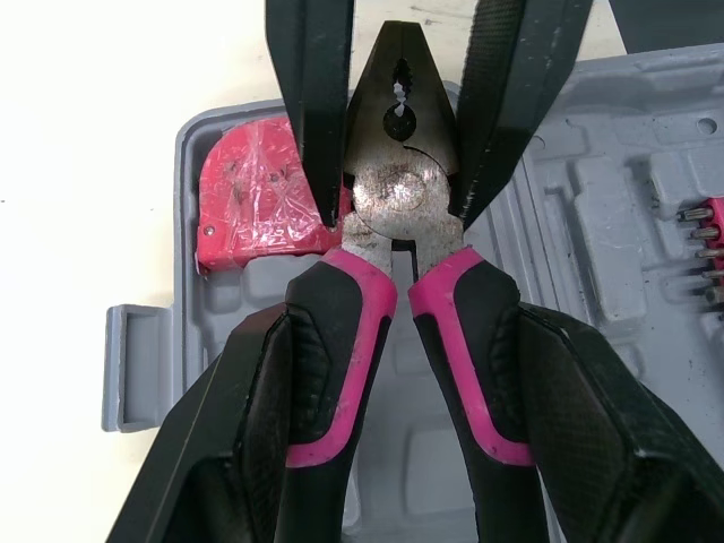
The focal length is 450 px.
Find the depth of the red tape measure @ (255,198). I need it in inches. 6.5 in, roughly.
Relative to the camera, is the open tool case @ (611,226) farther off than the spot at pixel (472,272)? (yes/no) yes
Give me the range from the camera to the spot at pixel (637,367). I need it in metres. I'd estimate 0.153 m.
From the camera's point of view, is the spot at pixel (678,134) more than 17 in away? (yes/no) no
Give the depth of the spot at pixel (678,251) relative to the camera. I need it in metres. Roughly 0.160 m from the viewpoint.
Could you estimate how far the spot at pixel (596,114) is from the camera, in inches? It's 7.0 in away.
